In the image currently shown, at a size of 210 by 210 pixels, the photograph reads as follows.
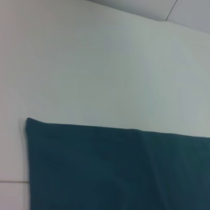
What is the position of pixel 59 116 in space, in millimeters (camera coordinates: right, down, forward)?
(-67, 17, 409)

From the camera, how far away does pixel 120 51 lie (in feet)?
2.069

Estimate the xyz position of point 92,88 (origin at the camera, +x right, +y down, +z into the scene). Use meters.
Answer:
(-0.023, -0.030, 0.490)

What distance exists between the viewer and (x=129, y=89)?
0.531 metres

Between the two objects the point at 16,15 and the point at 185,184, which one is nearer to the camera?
the point at 185,184

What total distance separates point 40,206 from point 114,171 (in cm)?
11.0

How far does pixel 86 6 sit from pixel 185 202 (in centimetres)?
55.5

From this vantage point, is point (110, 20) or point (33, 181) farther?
point (110, 20)

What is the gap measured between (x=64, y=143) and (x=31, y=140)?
45 millimetres

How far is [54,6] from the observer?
2.196 feet

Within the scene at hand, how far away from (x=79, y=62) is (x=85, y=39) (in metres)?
0.099

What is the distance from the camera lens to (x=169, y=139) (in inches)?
18.23

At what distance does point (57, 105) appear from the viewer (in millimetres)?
425

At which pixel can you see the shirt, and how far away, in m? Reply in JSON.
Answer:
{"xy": [140, 175], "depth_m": 0.383}

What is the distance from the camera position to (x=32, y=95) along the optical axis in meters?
0.421

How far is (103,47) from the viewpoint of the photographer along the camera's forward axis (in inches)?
24.21

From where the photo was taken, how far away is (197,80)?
26.21 inches

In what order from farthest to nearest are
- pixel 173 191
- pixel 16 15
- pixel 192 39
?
pixel 192 39, pixel 16 15, pixel 173 191
